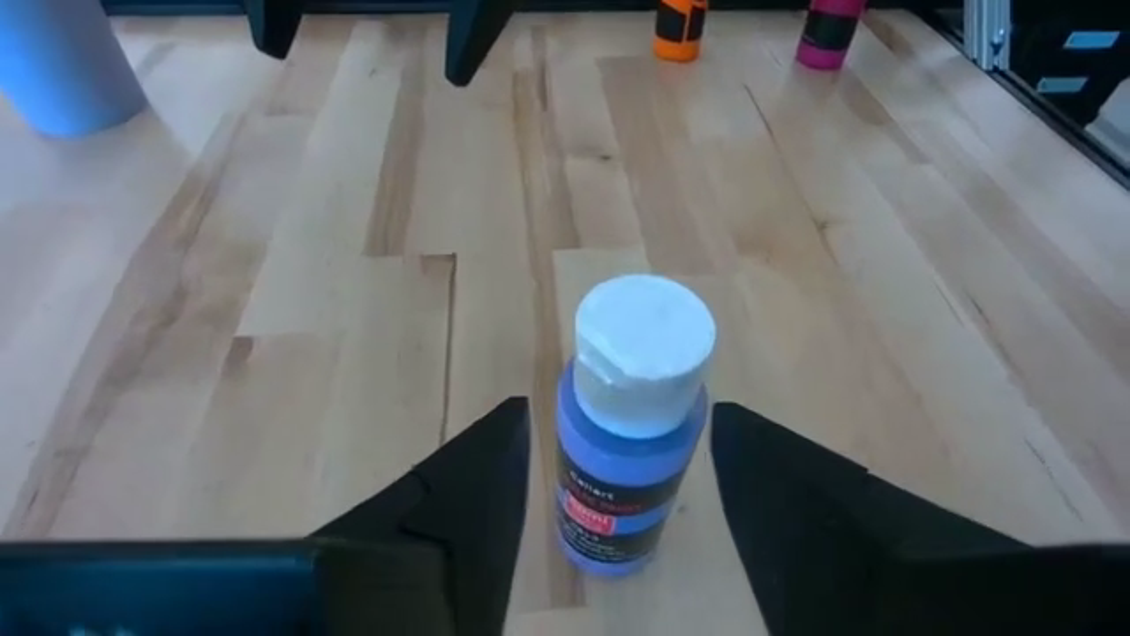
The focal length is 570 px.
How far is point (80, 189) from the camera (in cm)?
28.7
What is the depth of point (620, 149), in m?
0.325
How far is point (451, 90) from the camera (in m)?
0.363
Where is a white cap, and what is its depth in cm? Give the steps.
Location: (645, 320)
Edges: (642, 437), (647, 277)
Apparent span = √((647 − 642)² + (437 − 277)²) = 160 px
Physical span ≈ 3.2 cm
Depth = focal length × physical span ÷ apparent span = 570 × 3.2 ÷ 160 = 11.4 cm
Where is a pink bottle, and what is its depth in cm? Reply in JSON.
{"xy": [825, 41], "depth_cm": 38.7}
